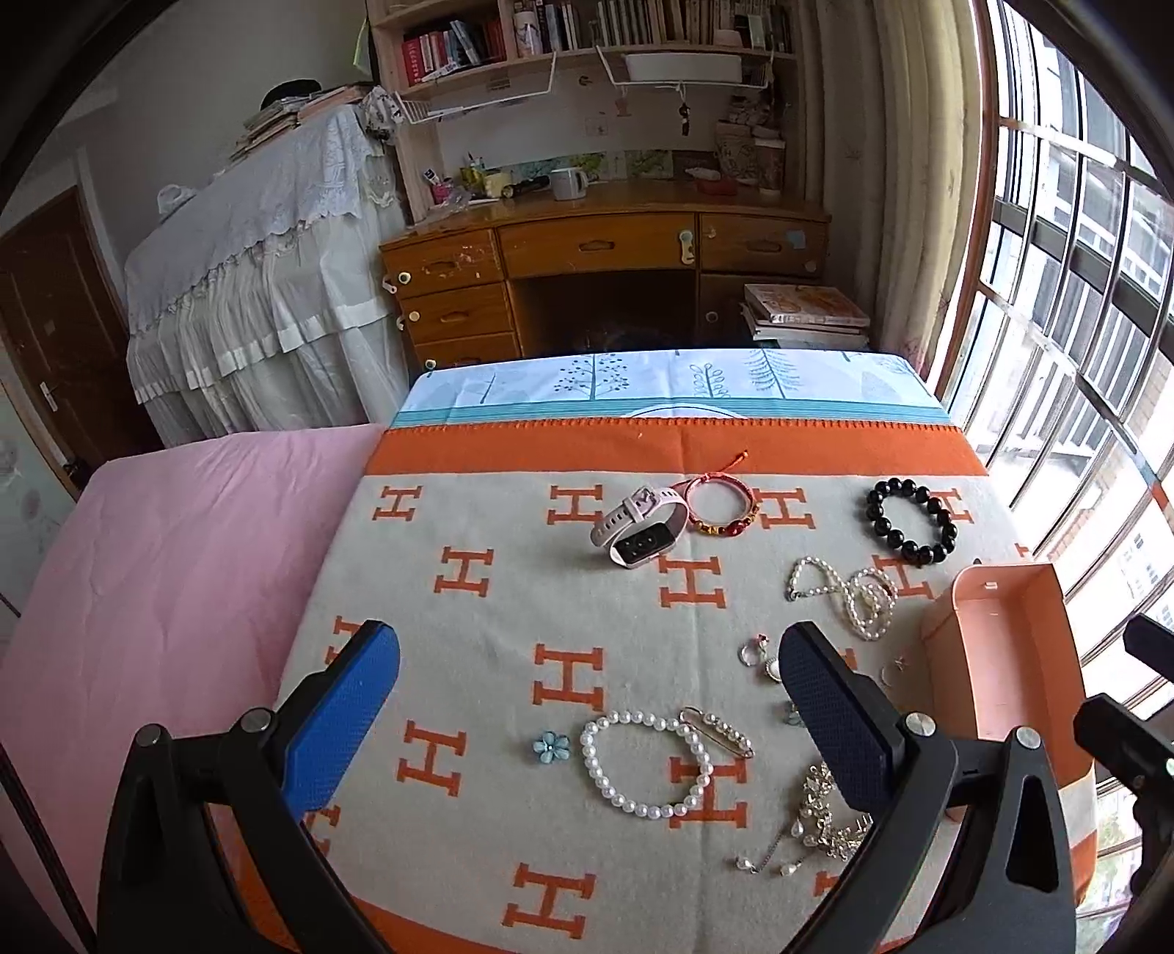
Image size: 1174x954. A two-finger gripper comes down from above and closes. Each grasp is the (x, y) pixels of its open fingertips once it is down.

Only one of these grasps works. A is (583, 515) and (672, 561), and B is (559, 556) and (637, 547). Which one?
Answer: A

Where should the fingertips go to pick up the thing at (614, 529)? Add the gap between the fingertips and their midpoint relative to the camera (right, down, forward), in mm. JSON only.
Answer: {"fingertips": [[583, 548], [690, 512]], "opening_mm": 82, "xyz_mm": [38, 23, 319]}

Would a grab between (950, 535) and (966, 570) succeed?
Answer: No

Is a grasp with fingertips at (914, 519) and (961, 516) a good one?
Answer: Yes

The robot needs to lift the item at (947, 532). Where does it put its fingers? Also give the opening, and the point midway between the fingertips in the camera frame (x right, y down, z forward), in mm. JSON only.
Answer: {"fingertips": [[928, 534], [960, 558]], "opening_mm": 38, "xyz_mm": [302, 41, 288]}

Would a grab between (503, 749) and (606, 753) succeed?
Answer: Yes

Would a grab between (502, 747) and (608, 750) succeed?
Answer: Yes

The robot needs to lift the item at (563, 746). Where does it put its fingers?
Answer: [[528, 747], [580, 751]]

